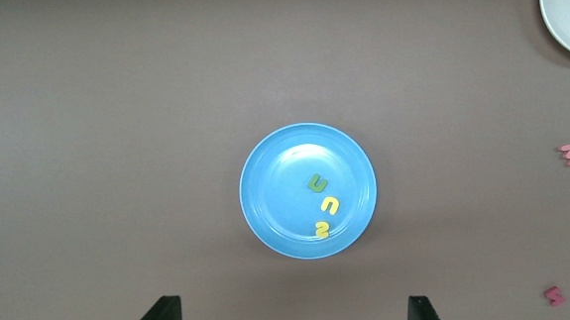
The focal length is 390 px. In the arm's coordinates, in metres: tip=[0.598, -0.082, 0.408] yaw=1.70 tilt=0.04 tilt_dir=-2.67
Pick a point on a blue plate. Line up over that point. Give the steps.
Blue plate: pixel (307, 179)
Going straight down, the gripper lands at: (318, 187)
Gap right in the picture ≈ -0.016 m
Gap up in the picture ≈ 0.012 m
Picture right, in the arm's axes = (cos(yaw), sin(yaw)) = (cos(1.70), sin(1.70)) = (-0.129, 0.992)
Picture up, in the arm's axes = (-sin(yaw), cos(yaw)) = (-0.992, -0.129)
Move = gap right · picture right + gap up · picture up = -0.016 · (-0.129, 0.992) + 0.012 · (-0.992, -0.129) = (-0.010, -0.017) m
Goal = tip + move = (0.598, -0.082) + (-0.010, -0.017) = (0.588, -0.099) m
Distance to move = √((-0.010)² + (-0.017)²) = 0.01972 m
Lined up before moving (within 0.02 m)? 0.01972 < 0.02, so yes
